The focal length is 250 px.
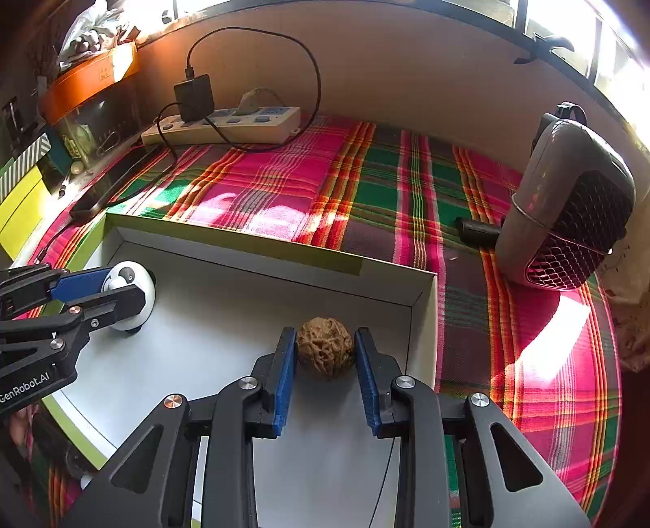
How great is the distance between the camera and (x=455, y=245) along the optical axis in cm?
17.6

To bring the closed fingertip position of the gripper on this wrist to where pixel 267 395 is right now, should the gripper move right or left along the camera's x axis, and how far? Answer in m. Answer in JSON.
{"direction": "left", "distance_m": 0.019}

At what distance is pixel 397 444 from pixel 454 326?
0.079 metres

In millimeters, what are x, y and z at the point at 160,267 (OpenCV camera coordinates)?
(-118, -4, 153)

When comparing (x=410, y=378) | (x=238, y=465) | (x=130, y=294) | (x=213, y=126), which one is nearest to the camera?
(x=238, y=465)

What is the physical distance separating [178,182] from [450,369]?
286 mm

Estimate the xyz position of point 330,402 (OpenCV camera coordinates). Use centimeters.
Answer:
(0.4, 6.4, 11.1)

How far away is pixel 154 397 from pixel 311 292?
0.114 m

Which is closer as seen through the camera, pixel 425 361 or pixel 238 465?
pixel 238 465

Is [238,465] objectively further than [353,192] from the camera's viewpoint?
No

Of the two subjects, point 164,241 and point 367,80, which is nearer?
point 164,241

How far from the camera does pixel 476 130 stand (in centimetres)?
26.7

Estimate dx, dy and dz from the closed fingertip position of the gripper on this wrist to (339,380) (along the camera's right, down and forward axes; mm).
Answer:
(7, 18, -11)

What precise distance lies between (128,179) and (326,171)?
25.5 centimetres

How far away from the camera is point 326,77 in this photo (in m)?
0.280

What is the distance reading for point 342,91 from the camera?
292mm

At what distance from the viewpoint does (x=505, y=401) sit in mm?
106

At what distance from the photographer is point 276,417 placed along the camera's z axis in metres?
0.068

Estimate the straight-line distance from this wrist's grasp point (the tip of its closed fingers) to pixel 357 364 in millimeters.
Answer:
26

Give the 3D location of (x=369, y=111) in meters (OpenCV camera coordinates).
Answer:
(0.068, -0.236, 0.307)

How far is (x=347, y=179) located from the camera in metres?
0.221

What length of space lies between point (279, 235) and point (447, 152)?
0.842 ft

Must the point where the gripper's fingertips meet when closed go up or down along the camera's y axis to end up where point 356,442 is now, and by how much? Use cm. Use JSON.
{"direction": "down", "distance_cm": 4.5}

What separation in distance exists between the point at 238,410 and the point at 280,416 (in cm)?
1.4

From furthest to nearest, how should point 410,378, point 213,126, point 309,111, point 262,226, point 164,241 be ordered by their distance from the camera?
point 309,111 > point 213,126 > point 262,226 > point 164,241 > point 410,378

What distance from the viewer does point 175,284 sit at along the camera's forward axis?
0.479ft

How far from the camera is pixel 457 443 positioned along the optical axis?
2.36 inches
